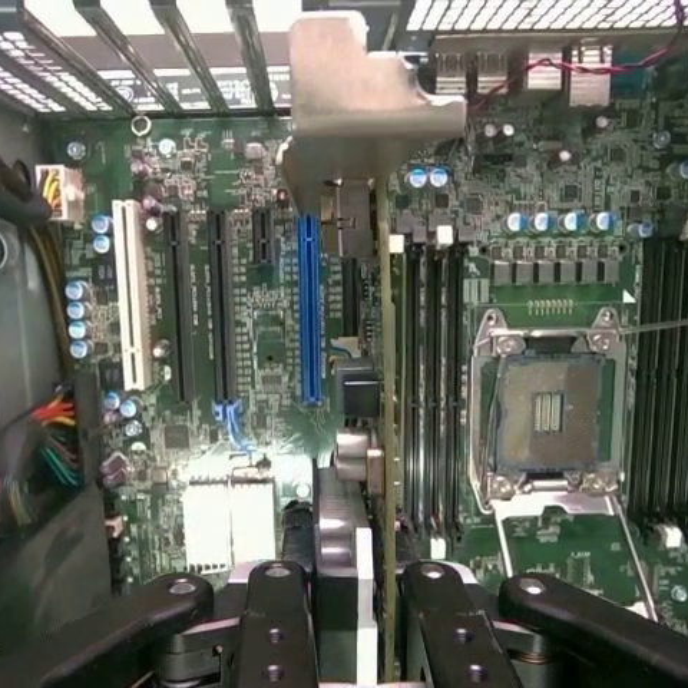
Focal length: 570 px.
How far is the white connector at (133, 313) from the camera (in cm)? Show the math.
True size ≈ 8.4 cm
Edge pixels: (125, 201), (139, 389)
Apparent size = √((139 - 125)² + (389 - 201)²) = 189 px
Distance from the camera = focal length × true size / apparent size = 570 × 8.4 / 189 = 25.3 cm
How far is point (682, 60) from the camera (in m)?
0.24
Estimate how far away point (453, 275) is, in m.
0.26
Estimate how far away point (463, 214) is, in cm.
26.3
